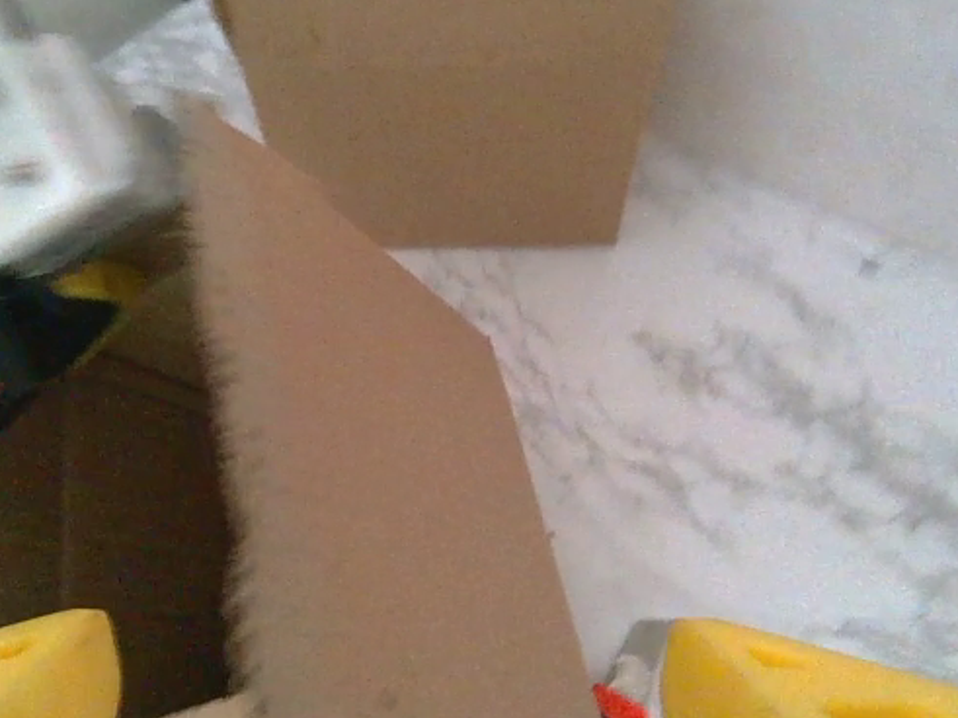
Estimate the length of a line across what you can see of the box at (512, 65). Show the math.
Physical span ≈ 22.7 cm
Endpoints: (244, 65), (660, 65)
Span in the image = 660 - 244 = 416 px
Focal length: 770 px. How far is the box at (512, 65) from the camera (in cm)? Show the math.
Distance from the camera = focal length · physical span / span in the image = 770 · 22.7 / 416 = 42.0 cm
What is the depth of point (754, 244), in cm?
52.6
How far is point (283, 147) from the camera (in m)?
0.476
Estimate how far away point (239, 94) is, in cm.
67.3
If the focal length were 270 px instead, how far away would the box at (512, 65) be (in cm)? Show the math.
Distance from the camera = focal length · physical span / span in the image = 270 · 22.7 / 416 = 14.7 cm
